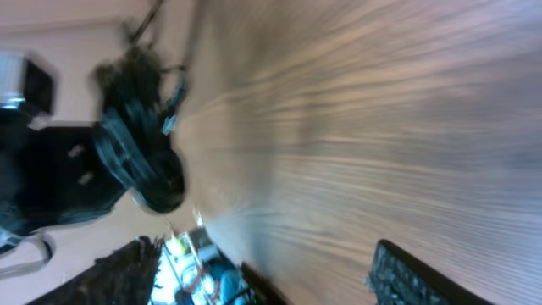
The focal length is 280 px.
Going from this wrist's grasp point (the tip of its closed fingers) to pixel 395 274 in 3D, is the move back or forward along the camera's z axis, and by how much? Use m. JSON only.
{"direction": "back", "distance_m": 0.017}

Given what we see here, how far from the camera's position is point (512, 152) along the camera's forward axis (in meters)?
0.111

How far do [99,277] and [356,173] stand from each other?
16.6 centimetres

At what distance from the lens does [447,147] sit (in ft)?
0.434

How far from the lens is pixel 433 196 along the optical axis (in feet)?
0.490

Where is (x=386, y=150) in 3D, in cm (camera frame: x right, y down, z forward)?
(7.0, 0.0, 16.4)

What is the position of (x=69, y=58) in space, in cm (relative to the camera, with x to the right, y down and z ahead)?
(-62.4, -29.1, 85.1)

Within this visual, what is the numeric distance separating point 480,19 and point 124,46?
105.2 cm

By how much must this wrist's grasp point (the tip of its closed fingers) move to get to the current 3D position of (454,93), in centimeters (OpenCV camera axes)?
(8.2, -6.0, 2.6)

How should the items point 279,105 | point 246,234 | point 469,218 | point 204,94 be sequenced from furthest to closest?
point 246,234 > point 204,94 > point 279,105 > point 469,218

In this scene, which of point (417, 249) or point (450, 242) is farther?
point (417, 249)

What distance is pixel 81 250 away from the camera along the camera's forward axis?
2.857 feet

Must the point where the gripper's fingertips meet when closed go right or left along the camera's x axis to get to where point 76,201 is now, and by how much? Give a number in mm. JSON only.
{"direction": "left", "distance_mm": 130}

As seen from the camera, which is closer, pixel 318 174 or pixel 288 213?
pixel 318 174

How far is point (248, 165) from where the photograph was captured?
368 mm

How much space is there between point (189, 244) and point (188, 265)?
0.288 metres

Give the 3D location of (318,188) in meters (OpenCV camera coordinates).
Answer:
(0.044, 0.033, 0.245)

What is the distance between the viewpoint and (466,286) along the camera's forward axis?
0.505ft

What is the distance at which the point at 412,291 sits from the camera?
0.070 metres

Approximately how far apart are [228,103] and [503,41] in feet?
0.923

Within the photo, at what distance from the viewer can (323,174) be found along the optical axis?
229mm

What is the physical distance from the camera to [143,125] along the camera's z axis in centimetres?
17.7

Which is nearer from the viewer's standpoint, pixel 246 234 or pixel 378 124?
pixel 378 124

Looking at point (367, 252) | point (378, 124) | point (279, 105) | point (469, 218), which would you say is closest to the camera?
point (469, 218)

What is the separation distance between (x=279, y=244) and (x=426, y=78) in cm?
31.3

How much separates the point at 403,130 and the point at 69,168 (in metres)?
0.218

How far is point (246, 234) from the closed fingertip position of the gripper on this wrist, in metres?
0.451
